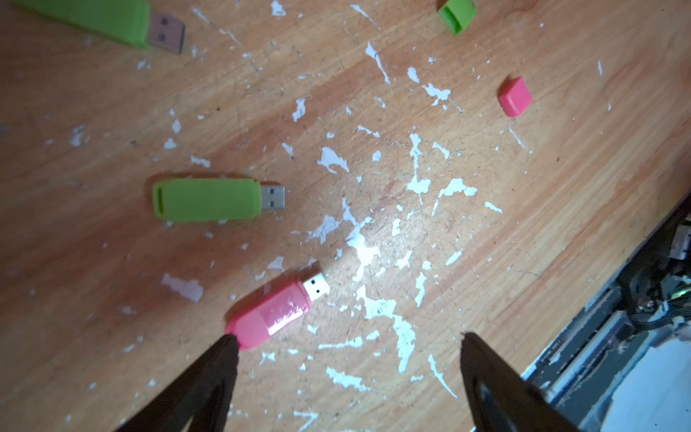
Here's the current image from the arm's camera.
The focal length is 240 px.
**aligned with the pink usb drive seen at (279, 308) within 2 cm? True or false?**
false

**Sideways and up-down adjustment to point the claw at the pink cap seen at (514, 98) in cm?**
right by 11.1 cm; up by 7.7 cm

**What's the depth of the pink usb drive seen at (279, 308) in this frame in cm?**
12.7 cm

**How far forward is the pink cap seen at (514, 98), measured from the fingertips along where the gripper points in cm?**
11.5 cm

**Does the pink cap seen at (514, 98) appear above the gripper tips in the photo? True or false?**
true

